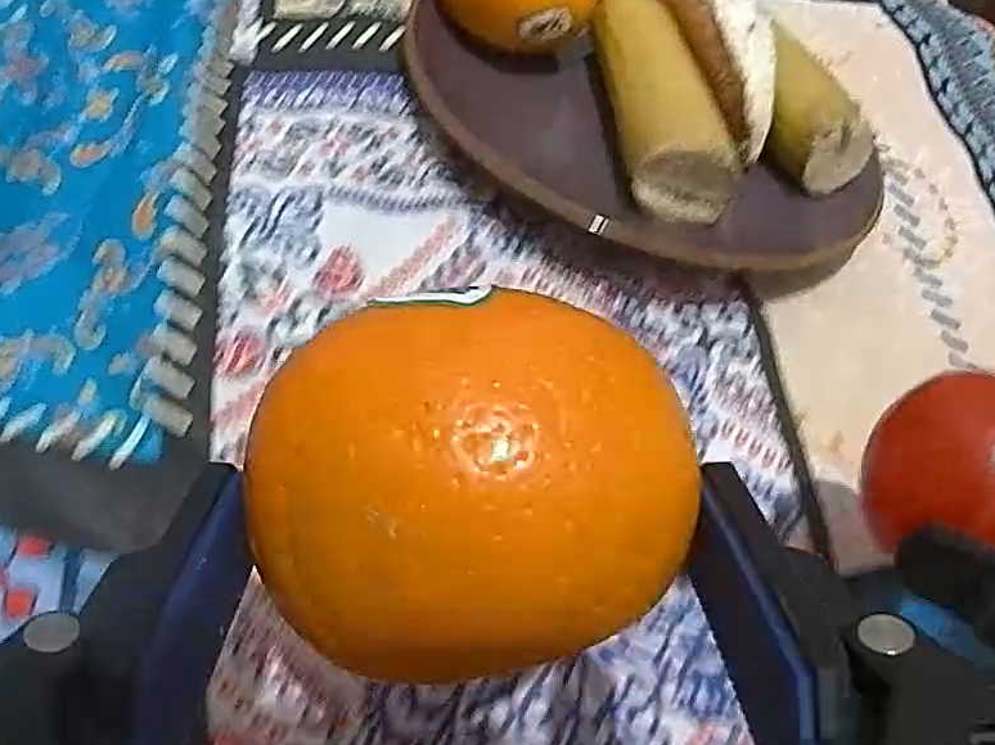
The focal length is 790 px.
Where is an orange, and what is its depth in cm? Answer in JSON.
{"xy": [467, 478], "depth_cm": 8.9}
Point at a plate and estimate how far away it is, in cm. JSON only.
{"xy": [531, 125], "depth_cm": 27.6}
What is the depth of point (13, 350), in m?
0.193
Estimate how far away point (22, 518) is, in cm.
16.0
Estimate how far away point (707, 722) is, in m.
0.168
